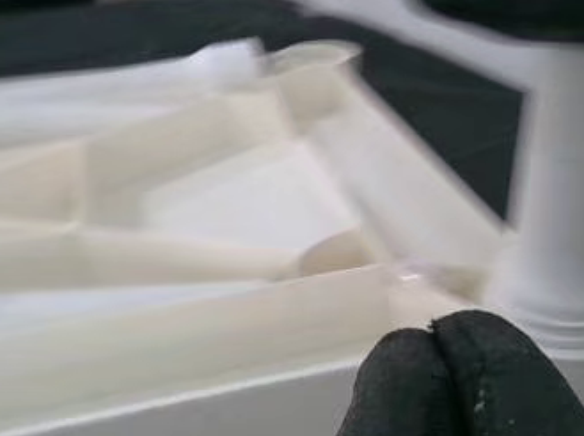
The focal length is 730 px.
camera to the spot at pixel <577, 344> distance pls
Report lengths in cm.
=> 22.5 cm from the camera.
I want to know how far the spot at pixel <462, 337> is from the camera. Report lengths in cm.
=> 8.0 cm or so.
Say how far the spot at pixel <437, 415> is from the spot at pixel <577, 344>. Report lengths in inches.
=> 7.0 in
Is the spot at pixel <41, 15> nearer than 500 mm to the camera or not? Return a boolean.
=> False
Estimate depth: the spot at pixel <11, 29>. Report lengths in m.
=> Estimated at 0.934 m.
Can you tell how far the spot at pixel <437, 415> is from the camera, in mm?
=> It's about 68 mm away.
